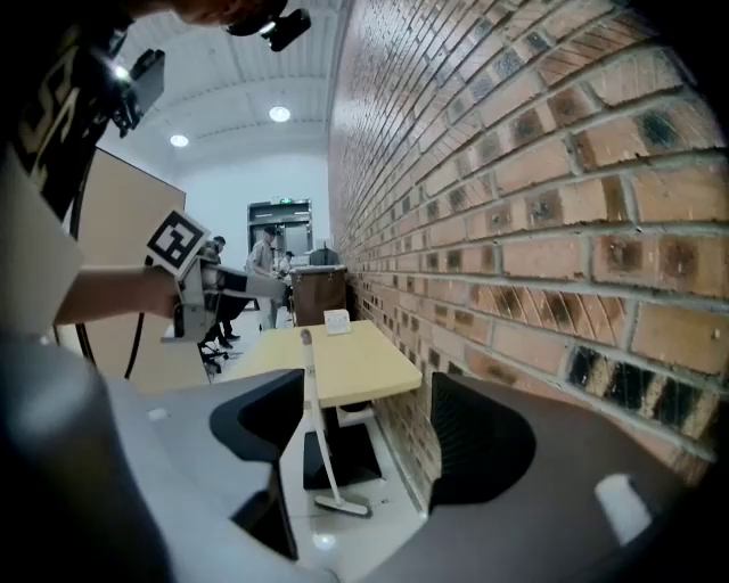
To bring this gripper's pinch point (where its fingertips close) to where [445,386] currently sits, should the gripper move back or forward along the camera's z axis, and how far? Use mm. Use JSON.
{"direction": "back", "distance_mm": 34}

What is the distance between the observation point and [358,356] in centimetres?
58.0

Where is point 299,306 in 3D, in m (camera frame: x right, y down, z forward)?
(-0.511, 0.143, 1.215)

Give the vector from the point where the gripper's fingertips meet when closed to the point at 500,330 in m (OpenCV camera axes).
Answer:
(0.212, 0.014, 0.117)

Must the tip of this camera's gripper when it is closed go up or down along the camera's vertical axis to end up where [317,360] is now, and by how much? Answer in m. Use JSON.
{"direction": "down", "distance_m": 0.202}

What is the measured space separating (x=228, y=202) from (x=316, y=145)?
3.173 metres

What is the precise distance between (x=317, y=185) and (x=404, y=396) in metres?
5.557

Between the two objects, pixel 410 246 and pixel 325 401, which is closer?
pixel 325 401

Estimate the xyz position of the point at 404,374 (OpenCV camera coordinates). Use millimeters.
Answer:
(107, 251, 463)

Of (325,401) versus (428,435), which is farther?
(428,435)

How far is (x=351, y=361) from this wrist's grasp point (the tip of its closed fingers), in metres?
0.489

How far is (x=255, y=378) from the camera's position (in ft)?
0.209

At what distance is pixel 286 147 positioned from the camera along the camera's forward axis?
4.107 metres

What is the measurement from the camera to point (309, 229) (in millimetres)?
4803

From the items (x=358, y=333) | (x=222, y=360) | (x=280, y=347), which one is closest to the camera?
(x=280, y=347)

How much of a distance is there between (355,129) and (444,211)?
118.1cm

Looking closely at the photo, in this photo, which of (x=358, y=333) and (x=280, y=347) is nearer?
(x=280, y=347)

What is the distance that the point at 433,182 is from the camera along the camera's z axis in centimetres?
34.4

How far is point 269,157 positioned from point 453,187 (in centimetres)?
617.3

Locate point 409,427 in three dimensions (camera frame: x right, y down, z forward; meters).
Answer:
(0.159, 0.539, 0.544)

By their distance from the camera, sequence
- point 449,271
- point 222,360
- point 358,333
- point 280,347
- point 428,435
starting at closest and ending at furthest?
1. point 449,271
2. point 428,435
3. point 280,347
4. point 358,333
5. point 222,360

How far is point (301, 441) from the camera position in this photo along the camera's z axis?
0.814 metres

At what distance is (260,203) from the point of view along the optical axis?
425.9cm

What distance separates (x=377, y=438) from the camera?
85.6 cm

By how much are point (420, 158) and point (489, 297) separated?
0.374 metres

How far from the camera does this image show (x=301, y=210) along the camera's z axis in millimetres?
4659

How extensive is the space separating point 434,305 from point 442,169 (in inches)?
12.12
